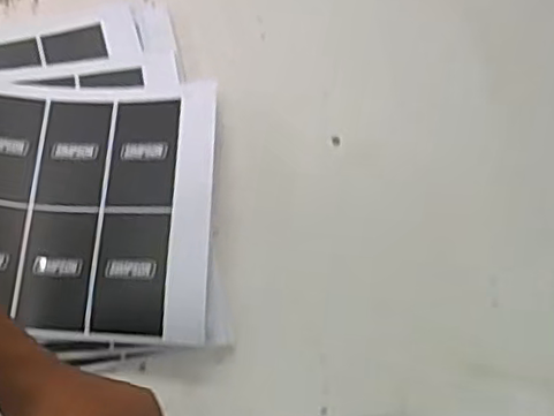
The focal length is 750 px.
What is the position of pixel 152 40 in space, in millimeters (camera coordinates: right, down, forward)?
(-128, -172, 754)

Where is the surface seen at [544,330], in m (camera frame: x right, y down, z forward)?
(0.249, 0.115, 0.789)

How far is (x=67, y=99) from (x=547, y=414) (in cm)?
53.2

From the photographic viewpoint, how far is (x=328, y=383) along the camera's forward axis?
733 mm

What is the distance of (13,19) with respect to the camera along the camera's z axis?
2.421ft

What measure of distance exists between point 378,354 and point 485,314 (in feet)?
0.385

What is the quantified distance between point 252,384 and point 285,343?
0.052 metres

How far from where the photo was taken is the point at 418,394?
2.449 feet

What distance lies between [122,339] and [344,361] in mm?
225

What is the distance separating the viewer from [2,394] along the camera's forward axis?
17.08 inches

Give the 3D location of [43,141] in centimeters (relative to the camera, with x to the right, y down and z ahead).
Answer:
(-22.5, -6.4, 69.5)

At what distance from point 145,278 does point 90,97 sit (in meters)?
0.194

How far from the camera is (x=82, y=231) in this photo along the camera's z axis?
0.665m

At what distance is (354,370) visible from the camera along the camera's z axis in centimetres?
74.7

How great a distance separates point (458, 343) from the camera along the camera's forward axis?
777mm

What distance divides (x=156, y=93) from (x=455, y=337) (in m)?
0.373

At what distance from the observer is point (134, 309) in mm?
642

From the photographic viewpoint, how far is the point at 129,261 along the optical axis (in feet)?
2.131
